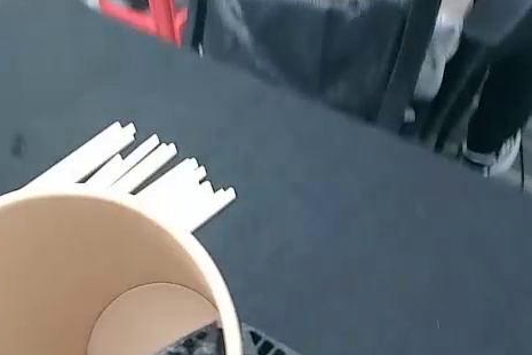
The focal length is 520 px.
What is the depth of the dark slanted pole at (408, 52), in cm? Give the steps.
Real span ≈ 3.7 cm
Edges: (398, 50), (425, 57)
Span in pixels = √((425 - 398)² + (57 - 50)²) = 28 px
Depth = focal length · real span / span in pixels = 520 · 3.7 / 28 = 68.7 cm
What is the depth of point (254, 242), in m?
0.443
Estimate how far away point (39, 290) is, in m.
0.168
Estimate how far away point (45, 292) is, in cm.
17.0
